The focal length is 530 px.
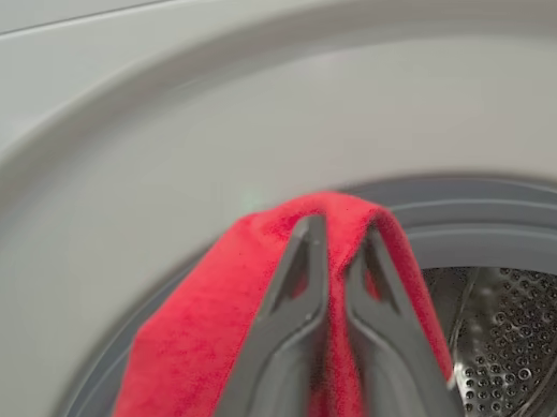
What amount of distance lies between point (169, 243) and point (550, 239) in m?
0.122

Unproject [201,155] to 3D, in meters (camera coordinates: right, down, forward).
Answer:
(-0.024, -0.017, 0.169)

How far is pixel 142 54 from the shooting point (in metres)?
0.162

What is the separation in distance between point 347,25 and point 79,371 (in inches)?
5.67

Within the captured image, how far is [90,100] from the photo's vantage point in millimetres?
163

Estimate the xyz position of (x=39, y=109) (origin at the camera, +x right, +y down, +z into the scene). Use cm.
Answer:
(-7.2, -3.0, 16.5)

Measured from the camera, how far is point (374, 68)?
0.514 feet

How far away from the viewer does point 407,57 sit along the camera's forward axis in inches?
6.10

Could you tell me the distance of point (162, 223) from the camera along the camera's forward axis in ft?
0.575

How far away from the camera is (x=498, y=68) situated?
0.153m

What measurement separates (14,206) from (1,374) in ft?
0.196

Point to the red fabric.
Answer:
(194, 371)

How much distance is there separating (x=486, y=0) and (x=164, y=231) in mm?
124

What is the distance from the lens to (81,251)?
0.590 feet

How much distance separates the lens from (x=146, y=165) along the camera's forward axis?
171mm
